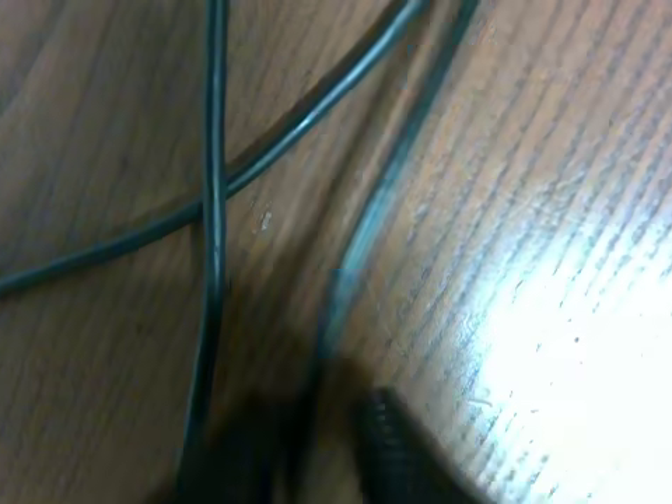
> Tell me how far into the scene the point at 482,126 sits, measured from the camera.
94 mm
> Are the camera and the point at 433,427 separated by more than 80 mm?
yes
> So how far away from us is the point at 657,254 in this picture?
93 mm
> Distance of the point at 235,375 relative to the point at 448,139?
70 mm
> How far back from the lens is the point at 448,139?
95 mm
